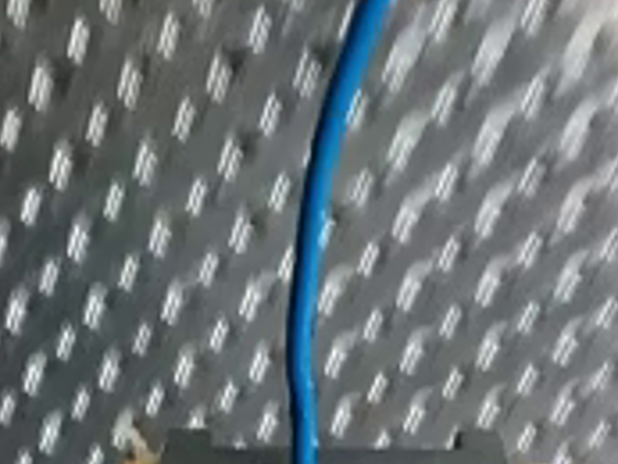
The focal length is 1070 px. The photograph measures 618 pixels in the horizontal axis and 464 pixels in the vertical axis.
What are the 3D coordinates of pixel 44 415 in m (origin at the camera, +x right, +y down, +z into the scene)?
(-0.071, 0.050, 0.288)

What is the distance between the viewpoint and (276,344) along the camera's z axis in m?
0.278

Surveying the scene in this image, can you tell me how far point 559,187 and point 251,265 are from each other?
0.077 m

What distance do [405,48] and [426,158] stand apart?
0.027 meters

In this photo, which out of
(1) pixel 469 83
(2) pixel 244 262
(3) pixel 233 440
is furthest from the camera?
(3) pixel 233 440

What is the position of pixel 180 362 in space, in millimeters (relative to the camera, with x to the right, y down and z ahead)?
(-34, 34, 280)

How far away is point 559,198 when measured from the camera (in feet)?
0.849

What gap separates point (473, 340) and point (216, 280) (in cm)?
6.8

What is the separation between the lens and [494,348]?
278 mm

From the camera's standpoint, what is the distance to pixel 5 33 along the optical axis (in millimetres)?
243

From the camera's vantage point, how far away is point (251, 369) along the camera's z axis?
11.06 inches

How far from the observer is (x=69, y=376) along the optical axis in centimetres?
28.2

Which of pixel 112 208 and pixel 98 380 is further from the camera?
pixel 98 380

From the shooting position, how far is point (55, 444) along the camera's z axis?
11.51 inches

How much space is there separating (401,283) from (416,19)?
0.216ft

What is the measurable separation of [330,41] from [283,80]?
0.54 inches

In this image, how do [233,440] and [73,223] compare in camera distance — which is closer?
[73,223]

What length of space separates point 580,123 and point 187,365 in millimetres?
116

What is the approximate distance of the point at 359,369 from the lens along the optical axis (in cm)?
28.1

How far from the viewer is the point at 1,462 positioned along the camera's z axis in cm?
29.5

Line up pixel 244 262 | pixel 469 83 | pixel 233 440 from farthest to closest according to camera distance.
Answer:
pixel 233 440, pixel 244 262, pixel 469 83

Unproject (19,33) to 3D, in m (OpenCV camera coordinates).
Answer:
(-0.063, -0.043, 0.243)

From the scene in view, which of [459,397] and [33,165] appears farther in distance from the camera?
[459,397]
